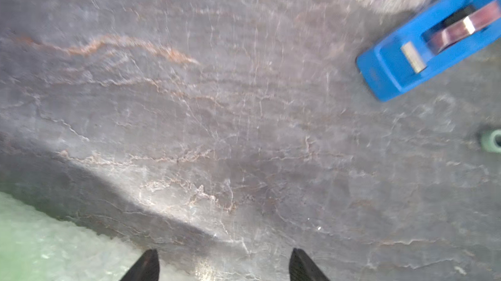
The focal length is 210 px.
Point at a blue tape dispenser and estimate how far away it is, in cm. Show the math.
Pixel: (446, 38)
Edge pixels: (421, 12), (454, 63)
Size in the image = sqrt((454 - 421)^2 + (63 - 12)^2) = 61 px
Physical size ≈ 5.3 cm
Distance from the camera = focal length * physical size / size in the image = 210 * 5.3 / 61 = 18.2 cm
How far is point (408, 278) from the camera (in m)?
0.21
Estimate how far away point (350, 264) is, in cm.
20.3
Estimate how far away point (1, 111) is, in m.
0.19
